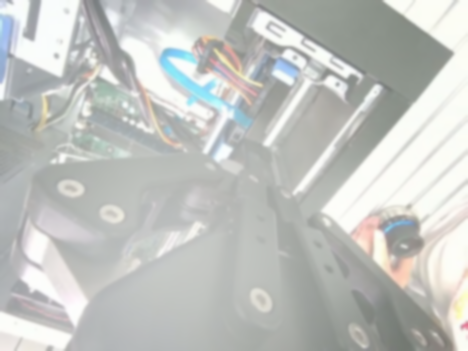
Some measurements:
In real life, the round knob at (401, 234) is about 7.8 cm long.
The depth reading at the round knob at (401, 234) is 41.1 cm.
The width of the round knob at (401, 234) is 5.4 cm.
